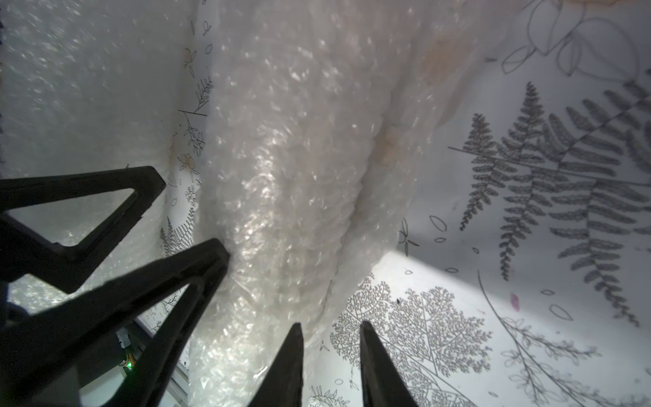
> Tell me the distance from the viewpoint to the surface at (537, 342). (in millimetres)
104 millimetres
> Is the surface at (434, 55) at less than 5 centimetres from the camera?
no
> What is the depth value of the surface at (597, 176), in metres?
0.086 metres
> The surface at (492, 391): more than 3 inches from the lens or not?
yes
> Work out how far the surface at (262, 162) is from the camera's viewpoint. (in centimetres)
8.2 centimetres
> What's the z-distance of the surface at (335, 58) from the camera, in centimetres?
7.5 centimetres
